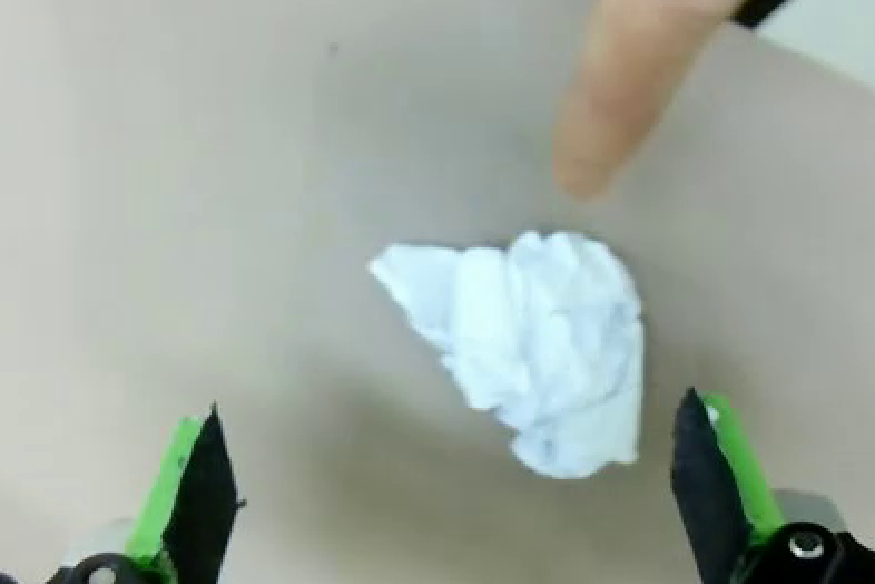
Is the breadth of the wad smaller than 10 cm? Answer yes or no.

Yes.

